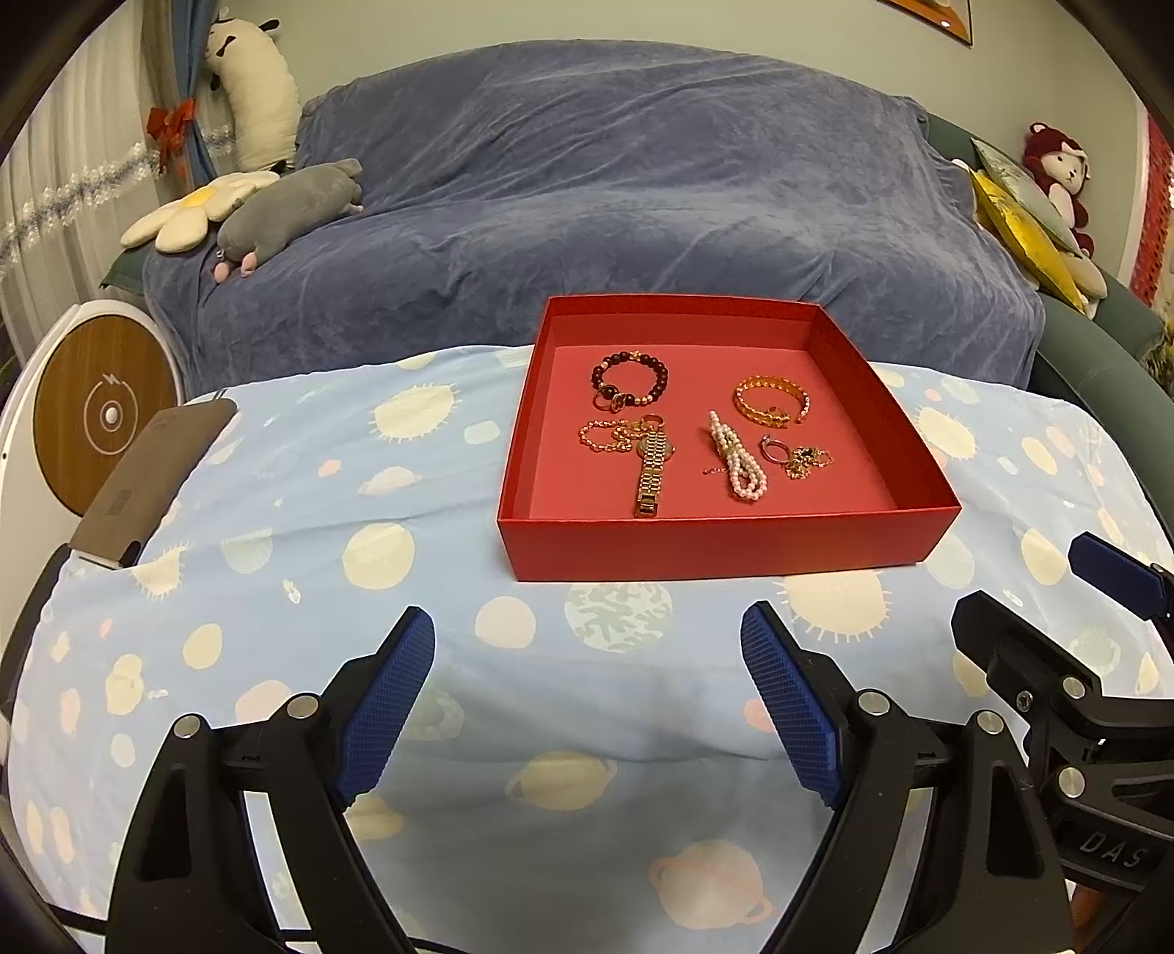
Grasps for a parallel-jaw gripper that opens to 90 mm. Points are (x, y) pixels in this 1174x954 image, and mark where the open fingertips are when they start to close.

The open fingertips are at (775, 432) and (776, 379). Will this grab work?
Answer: Yes

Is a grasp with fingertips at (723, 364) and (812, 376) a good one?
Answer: No

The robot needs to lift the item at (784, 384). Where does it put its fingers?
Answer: [[723, 387], [819, 418]]

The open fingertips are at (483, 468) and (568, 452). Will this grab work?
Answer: Yes

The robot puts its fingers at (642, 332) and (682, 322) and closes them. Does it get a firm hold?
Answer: No

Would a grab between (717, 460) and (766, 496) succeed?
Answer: No

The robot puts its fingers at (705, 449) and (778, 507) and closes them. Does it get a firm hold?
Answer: No

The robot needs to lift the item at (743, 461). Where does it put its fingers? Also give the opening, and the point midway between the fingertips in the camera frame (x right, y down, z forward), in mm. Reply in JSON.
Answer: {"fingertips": [[699, 465], [768, 456]], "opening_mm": 49, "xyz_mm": [91, -21, 274]}

